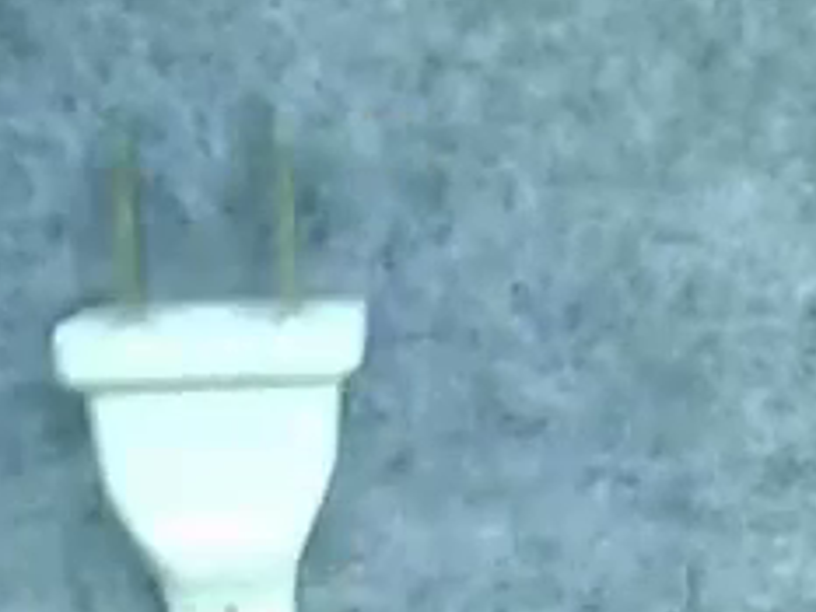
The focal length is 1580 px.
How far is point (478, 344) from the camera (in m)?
0.136
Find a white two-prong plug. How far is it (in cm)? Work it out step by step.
Location: (208, 393)
Edge pixels: (94, 458), (355, 366)
Size in the image = sqrt((355 - 94)^2 + (458 - 366)^2) = 277 px
Real size: about 2.4 cm
Depth = focal length * real size / size in the image = 1580 * 2.4 / 277 = 13.7 cm
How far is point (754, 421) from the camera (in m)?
0.140
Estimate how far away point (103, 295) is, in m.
0.132
